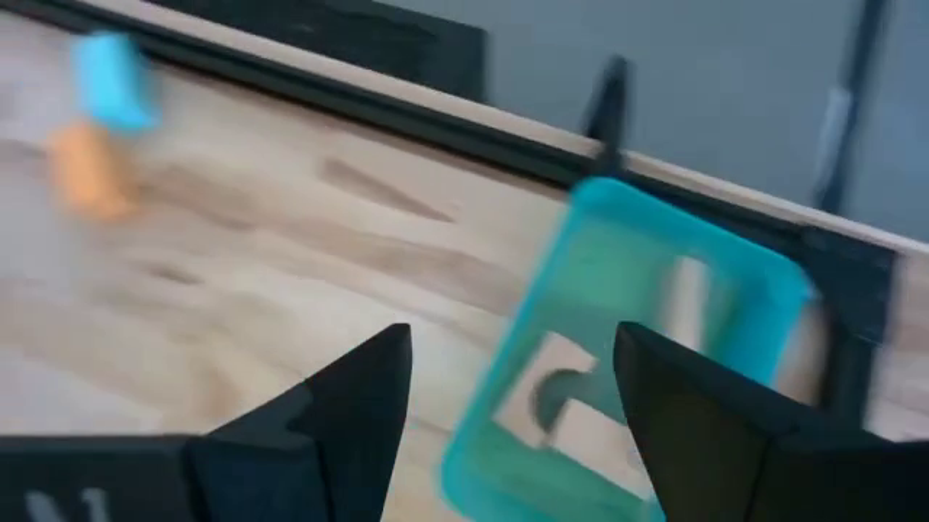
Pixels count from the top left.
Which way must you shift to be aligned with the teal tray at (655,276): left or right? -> right
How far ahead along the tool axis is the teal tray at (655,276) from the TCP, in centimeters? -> 18.9
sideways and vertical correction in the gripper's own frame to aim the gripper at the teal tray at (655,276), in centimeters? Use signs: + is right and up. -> 11.1, -5.9
